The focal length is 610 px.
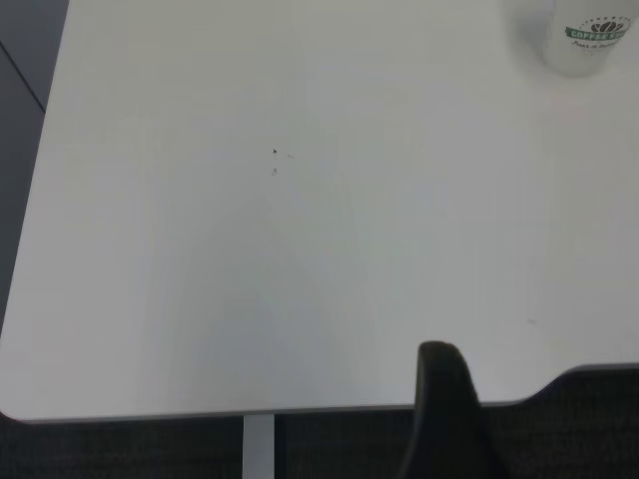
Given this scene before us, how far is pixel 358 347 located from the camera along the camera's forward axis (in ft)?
1.578

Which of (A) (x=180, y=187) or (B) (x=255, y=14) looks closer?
(A) (x=180, y=187)

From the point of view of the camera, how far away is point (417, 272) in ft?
1.671

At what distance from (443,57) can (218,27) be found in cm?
23.4

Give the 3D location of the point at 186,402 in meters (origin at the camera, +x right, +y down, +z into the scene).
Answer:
(-0.106, 0.118, 0.464)

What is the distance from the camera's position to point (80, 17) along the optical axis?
64.8cm

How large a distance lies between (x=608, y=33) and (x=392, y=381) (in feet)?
1.181

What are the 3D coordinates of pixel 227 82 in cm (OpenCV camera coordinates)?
(-9.8, -16.3, 60.5)

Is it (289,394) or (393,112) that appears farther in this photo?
(393,112)

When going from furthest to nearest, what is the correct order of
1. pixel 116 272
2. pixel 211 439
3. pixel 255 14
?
pixel 211 439
pixel 255 14
pixel 116 272

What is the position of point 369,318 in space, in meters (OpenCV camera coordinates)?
(0.035, 0.058, 0.492)

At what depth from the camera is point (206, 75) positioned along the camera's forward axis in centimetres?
60.9

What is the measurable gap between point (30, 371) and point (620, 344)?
1.499 feet

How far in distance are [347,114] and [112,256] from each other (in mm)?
252

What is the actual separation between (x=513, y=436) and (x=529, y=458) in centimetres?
5.1

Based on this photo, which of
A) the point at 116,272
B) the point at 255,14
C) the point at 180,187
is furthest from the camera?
the point at 255,14

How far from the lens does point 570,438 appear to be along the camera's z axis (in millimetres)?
1292

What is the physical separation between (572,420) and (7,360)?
116.4cm

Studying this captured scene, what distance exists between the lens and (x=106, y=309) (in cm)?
50.0

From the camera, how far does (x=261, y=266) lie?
51.4cm

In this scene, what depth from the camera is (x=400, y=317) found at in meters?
0.492

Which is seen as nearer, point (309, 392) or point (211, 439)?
point (309, 392)

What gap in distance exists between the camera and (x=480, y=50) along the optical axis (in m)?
0.618
